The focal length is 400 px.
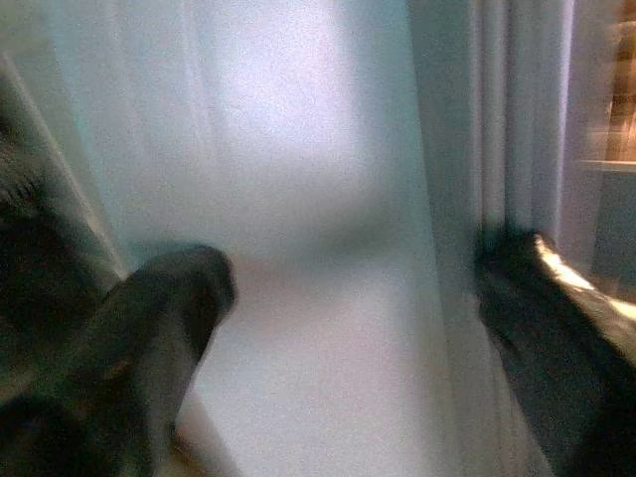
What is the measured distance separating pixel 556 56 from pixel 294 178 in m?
0.055

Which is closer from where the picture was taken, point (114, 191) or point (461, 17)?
point (461, 17)

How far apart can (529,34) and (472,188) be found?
0.029 metres

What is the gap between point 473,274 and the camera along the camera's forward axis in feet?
0.288

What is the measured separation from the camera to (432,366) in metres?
0.111

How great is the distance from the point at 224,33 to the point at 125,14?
0.075 ft

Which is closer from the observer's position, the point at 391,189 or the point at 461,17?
the point at 461,17

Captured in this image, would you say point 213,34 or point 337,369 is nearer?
point 213,34

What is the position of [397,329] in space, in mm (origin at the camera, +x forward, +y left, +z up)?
(107, -22, -25)

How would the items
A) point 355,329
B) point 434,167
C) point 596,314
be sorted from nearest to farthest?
1. point 596,314
2. point 434,167
3. point 355,329

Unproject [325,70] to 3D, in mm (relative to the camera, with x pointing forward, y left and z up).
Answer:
(81, -2, 34)

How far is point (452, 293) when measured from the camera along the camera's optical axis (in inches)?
3.81

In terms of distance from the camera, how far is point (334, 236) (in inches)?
3.82

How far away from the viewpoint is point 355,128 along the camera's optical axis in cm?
8.5

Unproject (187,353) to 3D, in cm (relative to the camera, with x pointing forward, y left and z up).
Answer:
(7.5, 2.4, -2.2)

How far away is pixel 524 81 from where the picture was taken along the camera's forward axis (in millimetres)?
72

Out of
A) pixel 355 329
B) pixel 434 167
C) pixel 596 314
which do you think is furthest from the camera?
pixel 355 329

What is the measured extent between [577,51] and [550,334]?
0.051 meters

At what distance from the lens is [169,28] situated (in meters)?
0.085

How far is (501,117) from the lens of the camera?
2.97 inches

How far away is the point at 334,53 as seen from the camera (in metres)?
0.079
